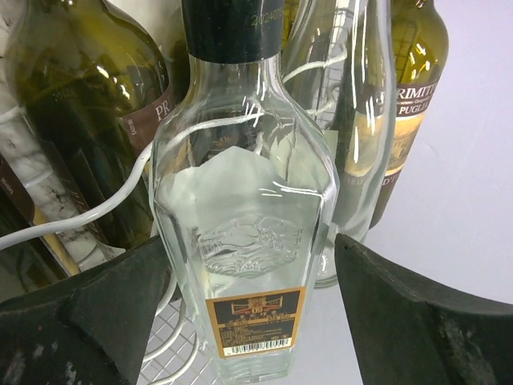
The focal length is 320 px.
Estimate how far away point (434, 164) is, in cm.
40.9
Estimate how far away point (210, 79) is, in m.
0.10
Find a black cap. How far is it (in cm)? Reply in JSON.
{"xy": [233, 30], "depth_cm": 8.8}
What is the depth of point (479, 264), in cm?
35.2
